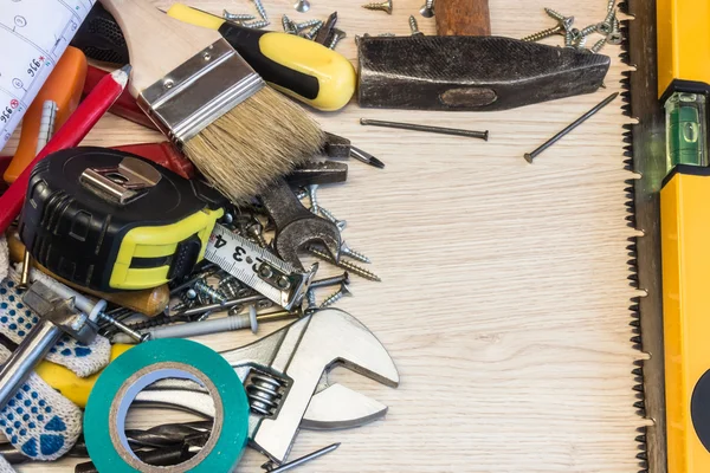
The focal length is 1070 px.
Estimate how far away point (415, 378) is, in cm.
47.8
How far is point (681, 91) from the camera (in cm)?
52.4
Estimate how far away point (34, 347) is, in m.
0.45
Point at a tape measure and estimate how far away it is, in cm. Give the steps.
Location: (137, 227)
Edge pixels: (26, 196), (310, 277)
Size in pixels = √((310 - 26)² + (277 - 196)²) = 295 px
Real size ≈ 12.3 cm
Distance from the camera = focal length × real size / size in pixels = 1070 × 12.3 / 295 = 44.6 cm
